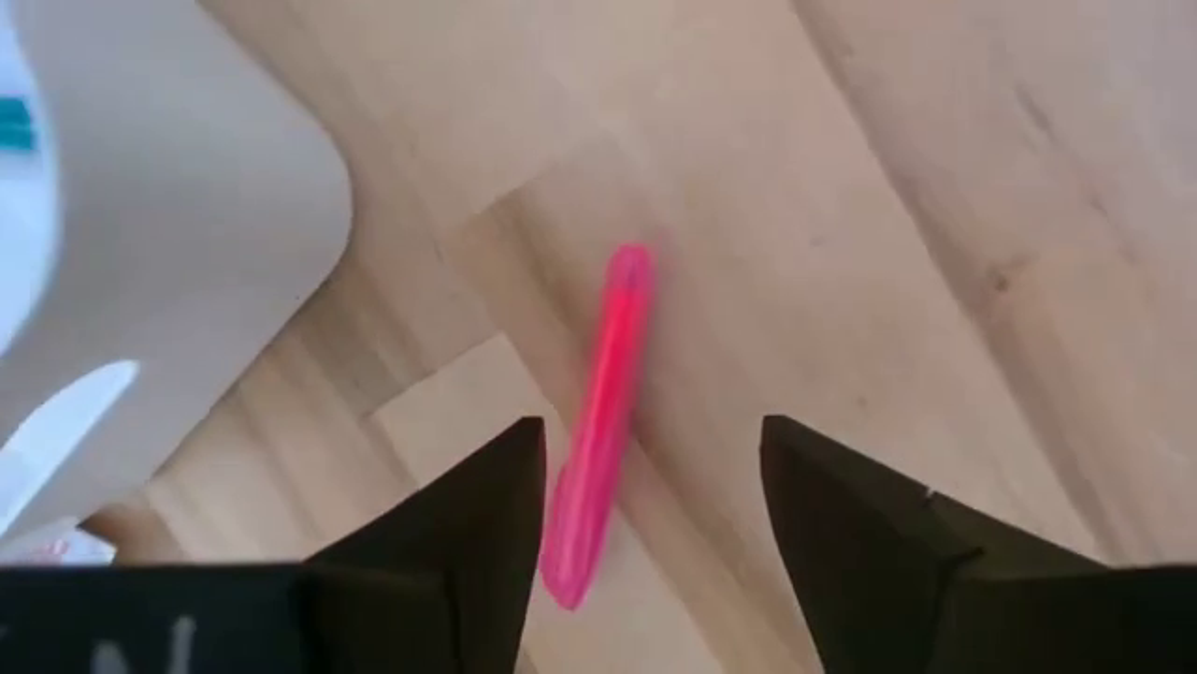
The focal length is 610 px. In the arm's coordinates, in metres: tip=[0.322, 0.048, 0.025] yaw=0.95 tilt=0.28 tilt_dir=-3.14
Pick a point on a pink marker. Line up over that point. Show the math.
Pink marker: pixel (584, 495)
Where the gripper would land: (671, 403)
Gap right in the picture: about -0.020 m
Gap up in the picture: about -0.020 m
Picture right, in the arm's axes = (cos(yaw), sin(yaw)) = (cos(0.95), sin(0.95)) = (0.582, 0.813)
Picture up, in the arm's axes = (-sin(yaw), cos(yaw)) = (-0.813, 0.582)
Move = gap right * picture right + gap up * picture up = -0.020 * (0.582, 0.813) + (-0.020) * (-0.813, 0.582) = (0.005, -0.028) m
Goal = tip + move = (0.322, 0.048) + (0.005, -0.028) = (0.327, 0.020) m
Length of the move = sqrt(0.005^2 + (-0.028)^2) = 0.028 m
Already lined up (within 0.02 m)? 0.028 >= 0.02, so no
